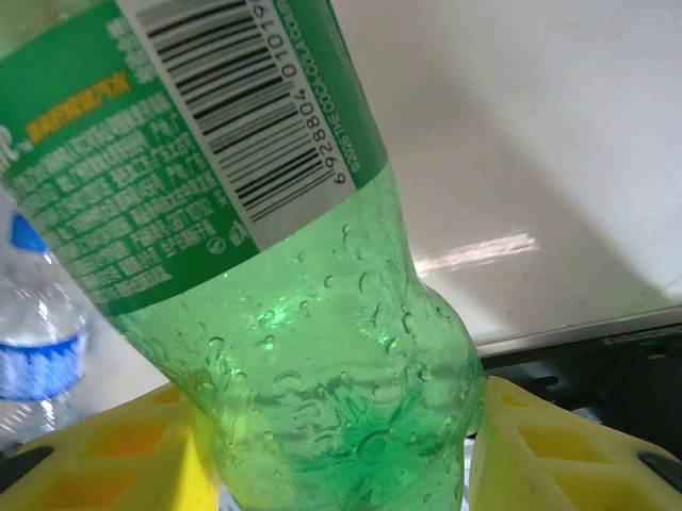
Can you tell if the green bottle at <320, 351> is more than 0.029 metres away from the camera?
yes

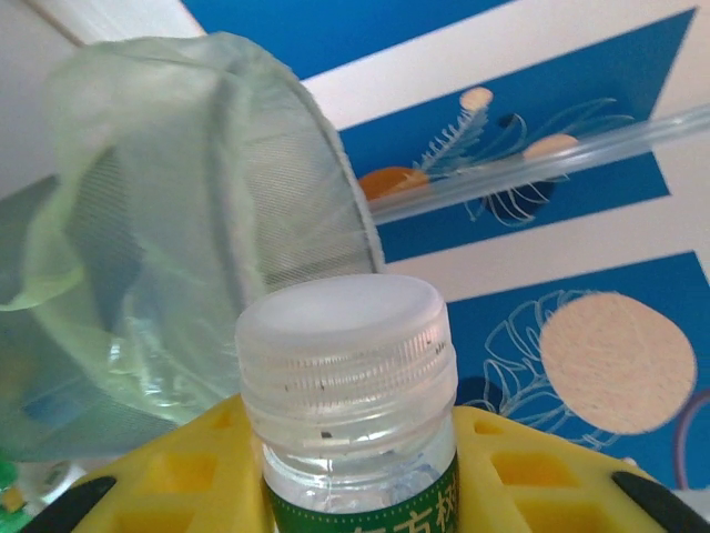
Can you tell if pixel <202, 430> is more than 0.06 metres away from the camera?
yes

